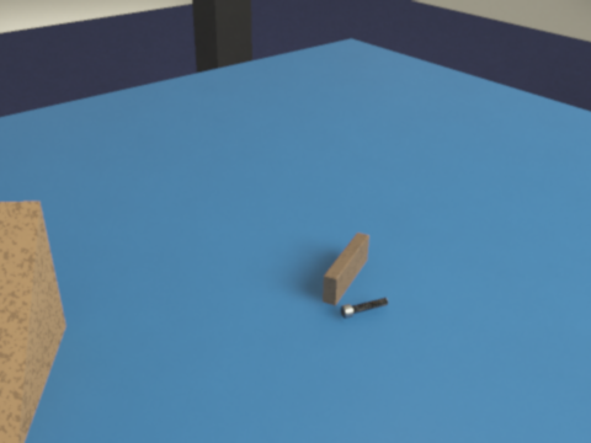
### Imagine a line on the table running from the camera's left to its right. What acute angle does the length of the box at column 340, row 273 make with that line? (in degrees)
~64°.

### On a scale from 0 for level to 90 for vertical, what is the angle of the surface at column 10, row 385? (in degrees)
~40°.

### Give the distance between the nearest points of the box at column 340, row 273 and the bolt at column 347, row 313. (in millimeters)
~8 millimeters.

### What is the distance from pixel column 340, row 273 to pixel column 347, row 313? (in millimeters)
~28 millimeters.

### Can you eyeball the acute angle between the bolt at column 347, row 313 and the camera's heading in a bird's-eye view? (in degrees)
~67°.

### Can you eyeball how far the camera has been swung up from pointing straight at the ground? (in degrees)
~59°.

